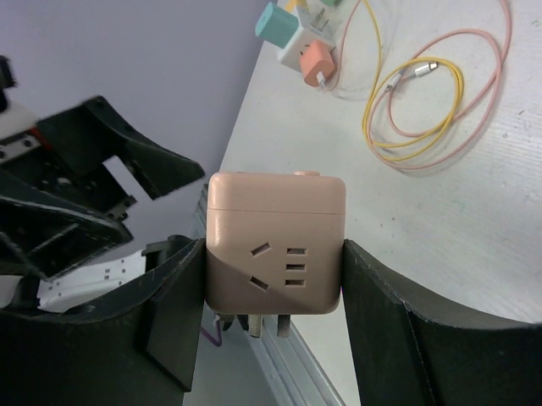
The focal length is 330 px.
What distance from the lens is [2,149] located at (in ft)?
0.757

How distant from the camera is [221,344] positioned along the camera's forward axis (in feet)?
1.915

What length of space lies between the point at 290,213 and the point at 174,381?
0.068 metres

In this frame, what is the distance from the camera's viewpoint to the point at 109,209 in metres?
0.281

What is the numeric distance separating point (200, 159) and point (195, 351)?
2.179 ft

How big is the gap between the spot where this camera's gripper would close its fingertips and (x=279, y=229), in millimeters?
24

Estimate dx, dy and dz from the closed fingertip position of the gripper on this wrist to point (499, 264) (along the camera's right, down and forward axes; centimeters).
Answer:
(16.2, 2.3, 9.0)

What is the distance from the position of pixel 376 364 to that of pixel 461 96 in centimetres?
27.4

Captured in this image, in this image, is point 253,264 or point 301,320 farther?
point 301,320

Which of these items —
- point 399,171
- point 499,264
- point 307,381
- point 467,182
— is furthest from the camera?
point 307,381

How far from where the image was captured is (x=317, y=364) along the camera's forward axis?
37.7 centimetres

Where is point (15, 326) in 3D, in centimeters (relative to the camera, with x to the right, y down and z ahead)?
(-3.4, 1.5, 4.3)

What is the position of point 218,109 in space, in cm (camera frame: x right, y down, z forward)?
(-12.8, -21.5, 72.2)

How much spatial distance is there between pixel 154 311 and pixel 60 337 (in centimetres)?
3.6

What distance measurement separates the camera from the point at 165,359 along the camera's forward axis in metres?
0.093

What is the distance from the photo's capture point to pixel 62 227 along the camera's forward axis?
207 millimetres

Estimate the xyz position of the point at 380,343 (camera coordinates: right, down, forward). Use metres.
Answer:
(0.027, 0.036, 0.088)

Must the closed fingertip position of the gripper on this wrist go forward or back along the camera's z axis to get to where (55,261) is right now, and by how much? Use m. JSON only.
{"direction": "forward", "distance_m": 0.074}

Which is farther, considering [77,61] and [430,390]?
[77,61]

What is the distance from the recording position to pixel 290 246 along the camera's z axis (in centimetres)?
12.9

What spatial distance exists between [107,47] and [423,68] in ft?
1.800

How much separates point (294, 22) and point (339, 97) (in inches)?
4.52

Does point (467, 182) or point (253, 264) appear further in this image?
point (467, 182)

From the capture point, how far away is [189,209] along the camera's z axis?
80.1 cm

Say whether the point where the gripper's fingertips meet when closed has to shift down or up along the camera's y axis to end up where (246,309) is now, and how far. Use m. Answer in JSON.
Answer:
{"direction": "down", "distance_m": 0.022}

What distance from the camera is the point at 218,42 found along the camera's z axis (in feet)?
2.181

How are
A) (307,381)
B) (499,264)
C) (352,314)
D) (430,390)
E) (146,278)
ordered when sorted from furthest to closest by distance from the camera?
1. (307,381)
2. (499,264)
3. (352,314)
4. (146,278)
5. (430,390)
